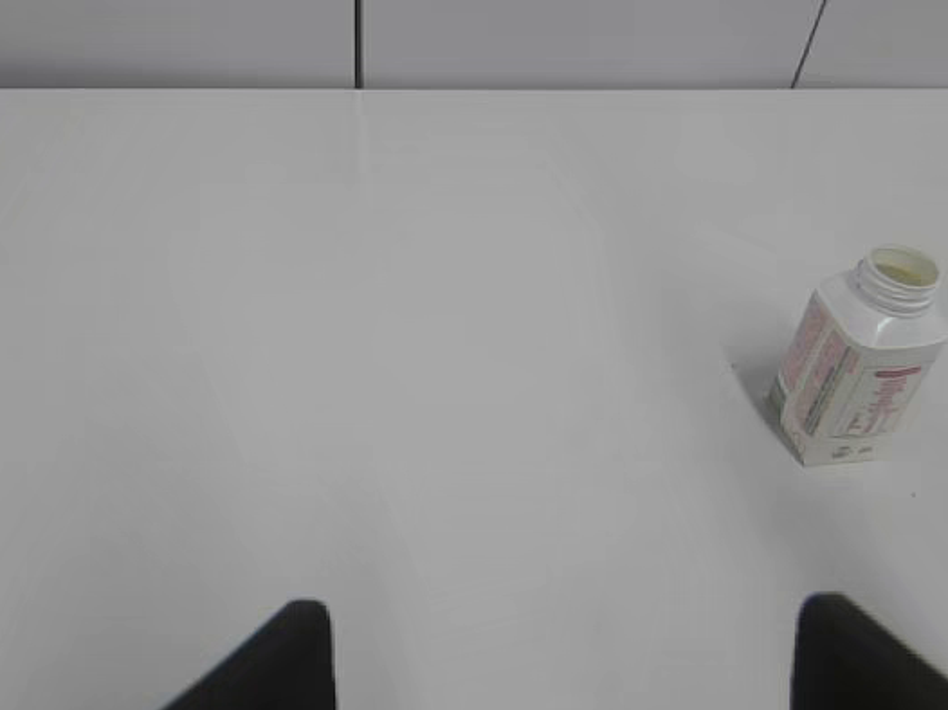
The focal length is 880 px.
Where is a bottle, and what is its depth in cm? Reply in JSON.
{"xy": [873, 334], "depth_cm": 36.5}
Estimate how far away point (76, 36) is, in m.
0.555
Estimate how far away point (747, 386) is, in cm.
44.6
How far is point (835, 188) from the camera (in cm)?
59.4
